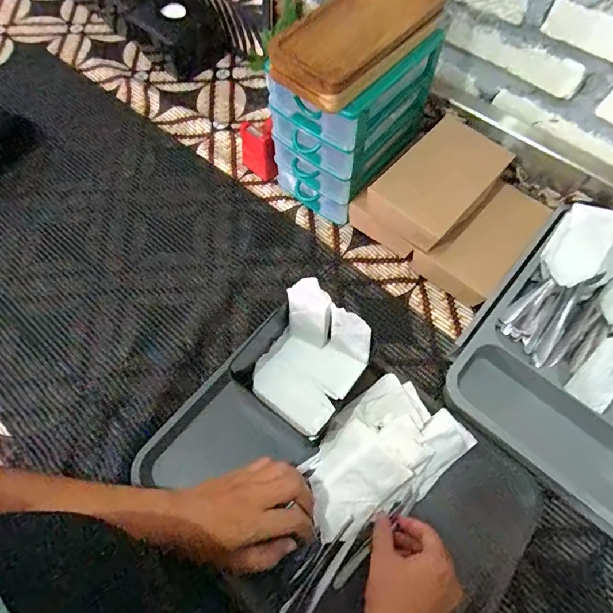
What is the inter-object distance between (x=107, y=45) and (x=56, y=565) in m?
0.847

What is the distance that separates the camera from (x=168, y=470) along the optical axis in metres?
0.475

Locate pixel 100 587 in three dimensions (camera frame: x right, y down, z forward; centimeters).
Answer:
(-16.7, 22.5, 36.3)

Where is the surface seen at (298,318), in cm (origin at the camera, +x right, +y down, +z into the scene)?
(-0.9, 1.2, 49.7)

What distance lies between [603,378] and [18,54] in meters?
1.066

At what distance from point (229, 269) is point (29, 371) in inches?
10.74

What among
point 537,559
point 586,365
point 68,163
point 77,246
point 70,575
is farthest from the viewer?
point 68,163

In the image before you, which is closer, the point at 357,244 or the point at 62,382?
the point at 62,382

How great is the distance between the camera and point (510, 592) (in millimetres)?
432

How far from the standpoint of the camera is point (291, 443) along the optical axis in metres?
0.490

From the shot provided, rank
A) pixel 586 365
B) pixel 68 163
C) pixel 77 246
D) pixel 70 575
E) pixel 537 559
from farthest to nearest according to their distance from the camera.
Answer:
pixel 68 163
pixel 77 246
pixel 586 365
pixel 537 559
pixel 70 575

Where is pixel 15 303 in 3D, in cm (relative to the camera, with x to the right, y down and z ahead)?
(-38.1, -0.5, 56.3)

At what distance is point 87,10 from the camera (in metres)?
0.801

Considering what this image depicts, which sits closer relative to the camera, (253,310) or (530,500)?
(530,500)

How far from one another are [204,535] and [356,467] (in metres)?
0.153

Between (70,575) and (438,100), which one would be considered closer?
(70,575)

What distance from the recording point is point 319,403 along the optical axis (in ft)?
1.686

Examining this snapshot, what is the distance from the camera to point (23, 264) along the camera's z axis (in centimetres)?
58.1

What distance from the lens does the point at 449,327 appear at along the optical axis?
55.9 centimetres

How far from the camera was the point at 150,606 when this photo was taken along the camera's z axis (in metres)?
0.376

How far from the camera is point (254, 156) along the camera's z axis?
0.641 m

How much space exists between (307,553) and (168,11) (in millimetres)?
808

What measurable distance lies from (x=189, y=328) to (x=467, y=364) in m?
0.348
